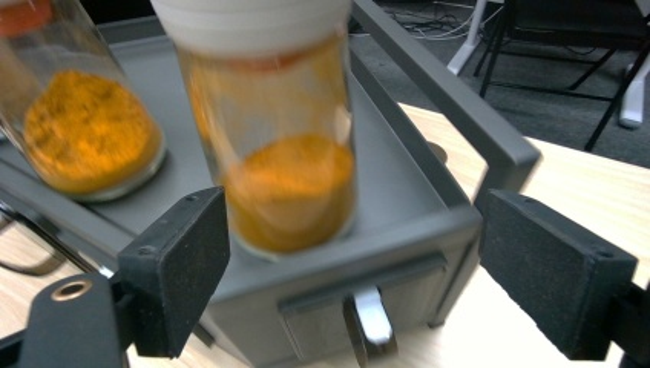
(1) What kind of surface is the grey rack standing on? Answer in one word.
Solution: Table
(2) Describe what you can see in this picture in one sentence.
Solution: Two clear jars of orange-yellow powder stand on a grey rack on a light wooden surface, with black gripper fingers in front and a dark floor with furniture legs behind.
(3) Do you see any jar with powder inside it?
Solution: Yes, jars of orange-yellow powder.
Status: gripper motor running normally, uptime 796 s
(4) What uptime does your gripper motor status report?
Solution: 796 s
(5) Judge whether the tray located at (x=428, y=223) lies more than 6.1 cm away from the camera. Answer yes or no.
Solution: yes
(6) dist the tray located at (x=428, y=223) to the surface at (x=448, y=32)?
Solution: 197.2 cm
